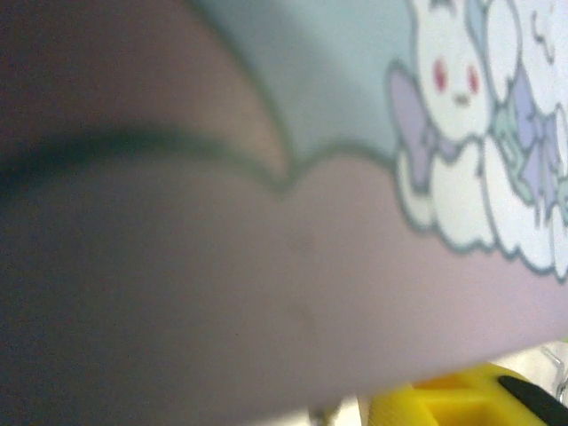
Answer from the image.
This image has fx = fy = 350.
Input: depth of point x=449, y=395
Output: Point x=449, y=395 sits about 0.059m away.
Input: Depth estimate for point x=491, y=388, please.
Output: The camera is 0.060m from point x=491, y=388.
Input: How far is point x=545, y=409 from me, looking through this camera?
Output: About 0.054m.
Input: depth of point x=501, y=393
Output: It's roughly 0.058m from the lens.
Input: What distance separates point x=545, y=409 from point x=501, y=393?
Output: About 0.006m.
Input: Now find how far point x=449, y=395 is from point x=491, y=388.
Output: Looks like 0.008m.
